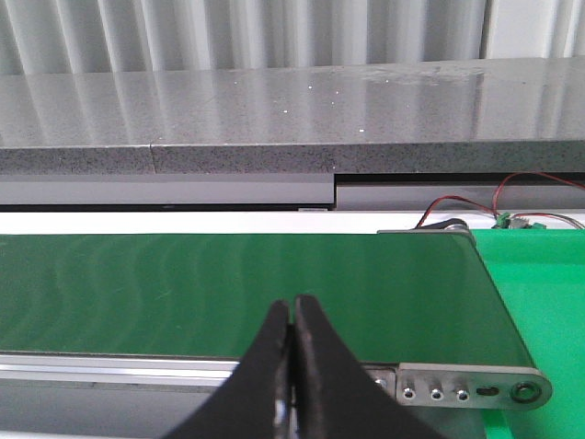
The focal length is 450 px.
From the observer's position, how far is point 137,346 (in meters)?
0.280

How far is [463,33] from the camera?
3.204ft

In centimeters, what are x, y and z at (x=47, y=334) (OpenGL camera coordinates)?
(-15.7, -7.3, -29.3)

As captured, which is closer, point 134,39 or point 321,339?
point 321,339

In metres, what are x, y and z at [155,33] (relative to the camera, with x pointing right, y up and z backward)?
(-0.302, 0.410, -0.996)

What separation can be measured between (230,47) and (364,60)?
304mm

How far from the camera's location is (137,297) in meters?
0.323

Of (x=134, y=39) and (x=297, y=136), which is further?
(x=134, y=39)

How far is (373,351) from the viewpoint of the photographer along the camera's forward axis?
0.874ft

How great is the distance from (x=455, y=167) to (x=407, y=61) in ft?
1.851

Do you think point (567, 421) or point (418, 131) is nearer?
point (567, 421)

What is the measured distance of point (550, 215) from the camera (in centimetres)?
49.6

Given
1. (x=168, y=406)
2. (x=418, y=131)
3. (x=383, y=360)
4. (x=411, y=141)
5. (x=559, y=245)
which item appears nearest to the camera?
(x=383, y=360)

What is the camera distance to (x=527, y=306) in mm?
393

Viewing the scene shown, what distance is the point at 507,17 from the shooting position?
37.68 inches

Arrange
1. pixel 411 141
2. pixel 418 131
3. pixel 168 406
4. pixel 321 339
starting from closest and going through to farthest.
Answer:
pixel 321 339
pixel 168 406
pixel 411 141
pixel 418 131

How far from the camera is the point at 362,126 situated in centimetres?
58.1

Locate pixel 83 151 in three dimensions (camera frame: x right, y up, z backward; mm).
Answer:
(-260, 85, -564)

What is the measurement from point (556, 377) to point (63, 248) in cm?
39.5

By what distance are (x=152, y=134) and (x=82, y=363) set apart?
37.7cm

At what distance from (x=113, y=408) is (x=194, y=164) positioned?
323 millimetres

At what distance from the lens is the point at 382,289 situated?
31.8 cm

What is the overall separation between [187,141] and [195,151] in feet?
0.073
